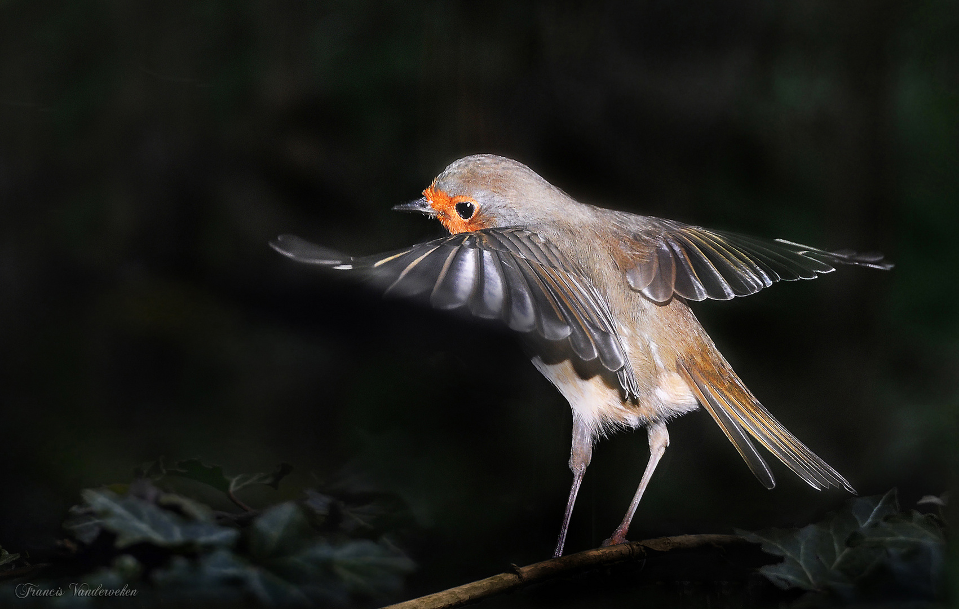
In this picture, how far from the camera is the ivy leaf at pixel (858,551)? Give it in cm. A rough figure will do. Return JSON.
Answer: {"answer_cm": 21}
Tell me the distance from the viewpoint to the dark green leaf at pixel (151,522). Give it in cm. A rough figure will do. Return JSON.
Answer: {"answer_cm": 18}
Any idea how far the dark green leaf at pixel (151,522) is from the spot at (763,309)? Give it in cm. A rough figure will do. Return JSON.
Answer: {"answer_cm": 17}
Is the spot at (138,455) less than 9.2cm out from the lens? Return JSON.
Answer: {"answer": false}
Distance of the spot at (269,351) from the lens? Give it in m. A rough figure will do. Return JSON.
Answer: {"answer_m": 0.21}
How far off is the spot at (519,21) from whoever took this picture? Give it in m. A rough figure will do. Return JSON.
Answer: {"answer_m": 0.22}
